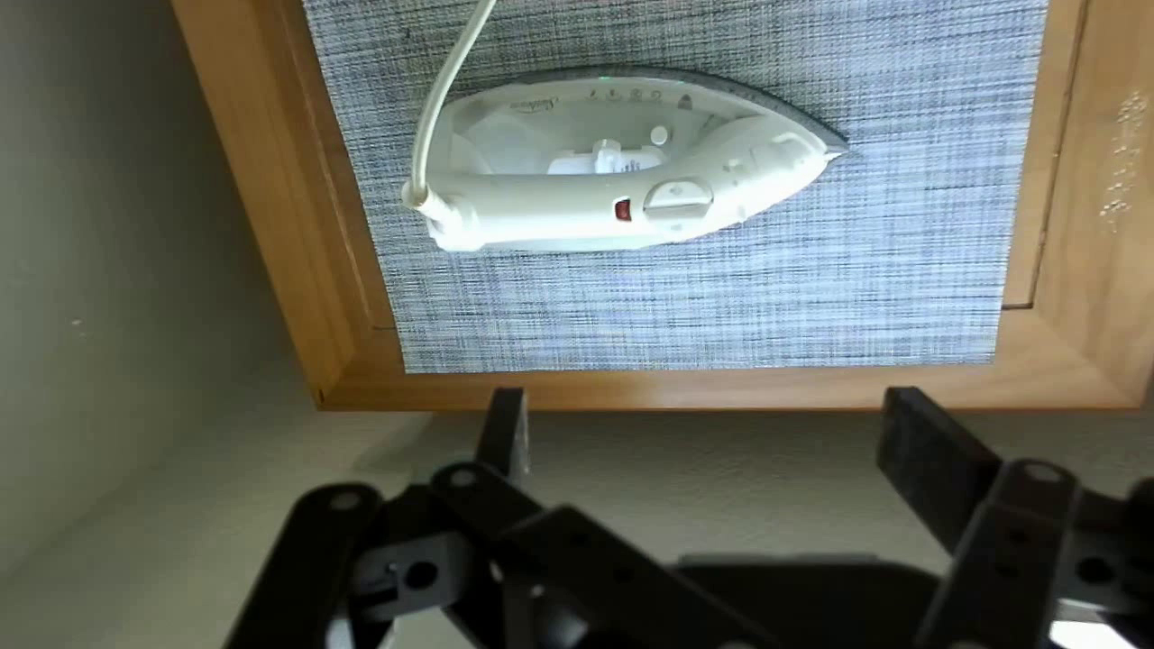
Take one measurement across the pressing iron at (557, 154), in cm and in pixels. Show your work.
Physical size ~ 16.8 cm
Edges: (424, 109), (744, 219)
Size in the image = sqrt((744 - 424)**2 + (219 - 109)**2) = 338 px
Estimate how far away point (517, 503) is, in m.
0.11
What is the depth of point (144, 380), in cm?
64.1
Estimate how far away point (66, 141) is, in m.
0.54
